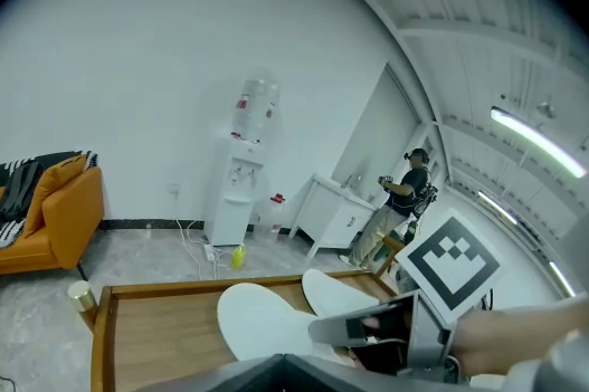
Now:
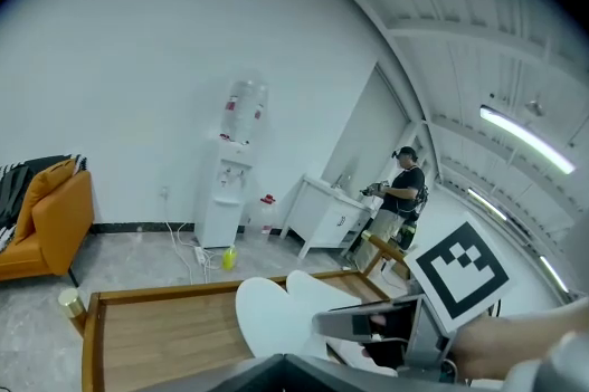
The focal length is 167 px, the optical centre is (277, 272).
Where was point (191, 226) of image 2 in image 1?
[201, 223]
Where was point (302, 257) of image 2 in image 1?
[310, 257]
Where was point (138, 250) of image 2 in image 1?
[147, 247]
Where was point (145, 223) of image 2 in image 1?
[155, 220]
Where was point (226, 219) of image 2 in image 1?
[236, 217]
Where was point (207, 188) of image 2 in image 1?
[217, 186]
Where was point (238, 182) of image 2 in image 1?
[249, 181]
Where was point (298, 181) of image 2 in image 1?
[308, 181]
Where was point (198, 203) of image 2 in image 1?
[208, 201]
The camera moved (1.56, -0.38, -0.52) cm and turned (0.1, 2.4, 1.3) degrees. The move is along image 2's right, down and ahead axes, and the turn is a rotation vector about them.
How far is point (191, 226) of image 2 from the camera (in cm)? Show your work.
Match in image 1: (201, 223)
Lens distortion: too large to triangulate
Depth: about 147.1 cm
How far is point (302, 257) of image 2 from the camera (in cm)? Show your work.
Match in image 1: (310, 257)
Lens distortion: small
With the camera's turn undone = (310, 257) rotated by (-0.1, -2.4, -1.3) degrees = (302, 257)
Parallax in x = 302 - 302 = 0 px, too small to triangulate
Depth: about 191.0 cm
